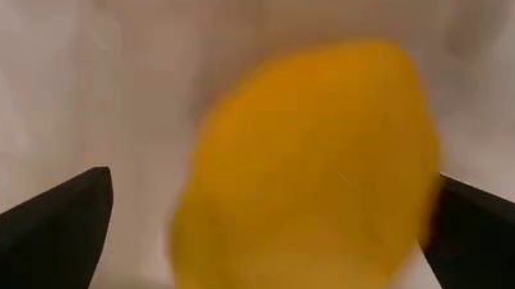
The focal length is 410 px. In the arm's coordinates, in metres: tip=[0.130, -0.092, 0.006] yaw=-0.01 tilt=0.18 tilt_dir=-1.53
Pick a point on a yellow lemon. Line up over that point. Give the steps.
Yellow lemon: at (304, 192)
Spot straight below the gripper: (257, 191)
Gap right in the image ≈ 0.006 m
Gap up in the image ≈ 0.019 m
Image right, in the arm's axes = (cos(yaw), sin(yaw)) = (cos(-0.01), sin(-0.01)) = (1.000, -0.010)
Image up, in the arm's axes = (-sin(yaw), cos(yaw)) = (0.010, 1.000)
Move = gap right × image right + gap up × image up = 0.006 × (1.000, -0.010) + 0.019 × (0.010, 1.000) = (0.006, 0.019) m
New position = tip + move = (0.130, -0.092) + (0.006, 0.019) = (0.136, -0.073) m
Length of the move = √(0.006² + 0.019²) = 0.01992 m
Lined up before moving (within 0.02 m)? 0.01992 < 0.02, so yes
